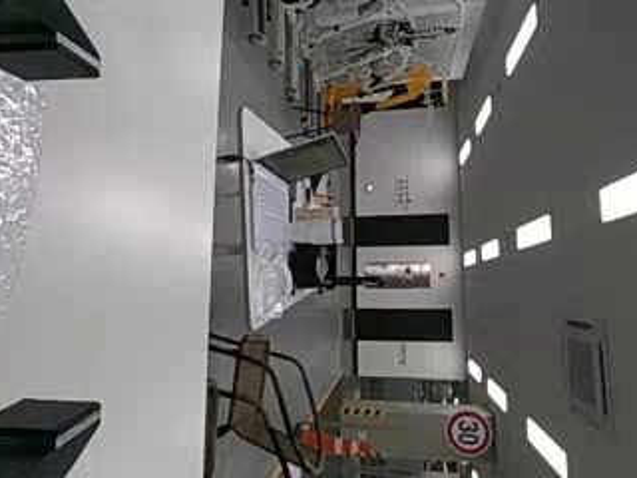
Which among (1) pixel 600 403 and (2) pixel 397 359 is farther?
(2) pixel 397 359

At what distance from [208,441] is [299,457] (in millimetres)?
365

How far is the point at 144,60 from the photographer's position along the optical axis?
1.615ft

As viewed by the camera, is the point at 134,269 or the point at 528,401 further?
the point at 528,401

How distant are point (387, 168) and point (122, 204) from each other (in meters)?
10.64

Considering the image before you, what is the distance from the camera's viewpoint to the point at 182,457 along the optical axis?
1.812 feet

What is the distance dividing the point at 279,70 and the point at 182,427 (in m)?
4.24

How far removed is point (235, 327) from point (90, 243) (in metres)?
2.78

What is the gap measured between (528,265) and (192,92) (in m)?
5.71

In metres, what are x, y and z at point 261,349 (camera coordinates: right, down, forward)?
(-0.271, 0.524, 2.049)

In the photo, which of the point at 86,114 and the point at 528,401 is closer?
the point at 86,114

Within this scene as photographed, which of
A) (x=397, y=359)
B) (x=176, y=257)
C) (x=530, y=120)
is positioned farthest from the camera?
(x=397, y=359)

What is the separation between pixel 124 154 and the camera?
454 millimetres

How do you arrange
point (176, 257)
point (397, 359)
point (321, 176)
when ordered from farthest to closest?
point (397, 359)
point (321, 176)
point (176, 257)

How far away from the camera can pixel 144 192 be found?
1.610 ft

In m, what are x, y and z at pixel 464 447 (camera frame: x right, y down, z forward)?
(1.527, 2.177, 4.531)

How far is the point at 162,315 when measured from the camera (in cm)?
51.8

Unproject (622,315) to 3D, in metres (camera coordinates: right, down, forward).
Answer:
(2.243, 0.567, 3.212)

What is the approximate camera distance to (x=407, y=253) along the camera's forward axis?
34.898ft

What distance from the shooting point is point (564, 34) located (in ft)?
13.78

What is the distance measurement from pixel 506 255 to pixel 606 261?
10.381 ft

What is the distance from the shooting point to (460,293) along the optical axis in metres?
10.34

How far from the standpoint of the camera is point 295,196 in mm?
1682
